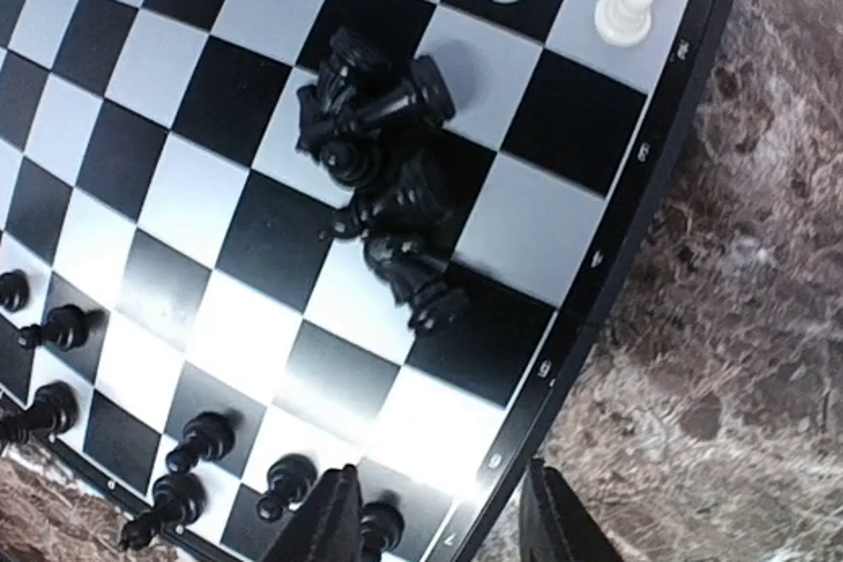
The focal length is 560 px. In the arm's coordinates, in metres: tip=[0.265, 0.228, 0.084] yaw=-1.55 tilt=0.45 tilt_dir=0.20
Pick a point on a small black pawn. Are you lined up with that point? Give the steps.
Small black pawn: pixel (210, 437)
Spot straight below the gripper: (458, 394)
Gap right in the image ~ -0.076 m
Gap up in the image ~ -0.018 m
Image right, in the arm's axes = (cos(yaw), sin(yaw)) = (cos(-1.55), sin(-1.55)) = (0.021, -1.000)
Image up, in the arm's axes = (-sin(yaw), cos(yaw)) = (1.000, 0.021)
Move = gap right * image right + gap up * image up = -0.076 * (0.021, -1.000) + (-0.018) * (1.000, 0.021) = (-0.020, 0.076) m
Goal = tip + move = (0.265, 0.228) + (-0.020, 0.076) = (0.245, 0.304) m
Length of the move = sqrt((-0.020)**2 + 0.076**2) = 0.079 m
Lined up (within 0.02 m)? 0.079 >= 0.02, so no
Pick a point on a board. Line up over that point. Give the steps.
Board: pixel (145, 34)
Spot straight below the gripper: (458, 394)
Gap right in the image ~ -0.101 m
Gap up in the image ~ 0.109 m
Image right, in the arm's axes = (cos(yaw), sin(yaw)) = (cos(-1.55), sin(-1.55)) = (0.021, -1.000)
Image up, in the arm's axes = (-sin(yaw), cos(yaw)) = (1.000, 0.021)
Move = gap right * image right + gap up * image up = -0.101 * (0.021, -1.000) + 0.109 * (1.000, 0.021) = (0.107, 0.103) m
Goal = tip + move = (0.265, 0.228) + (0.107, 0.103) = (0.372, 0.331) m
Length of the move = sqrt(0.107**2 + 0.103**2) = 0.149 m
Already lined up (within 0.02 m)? 0.149 >= 0.02, so no
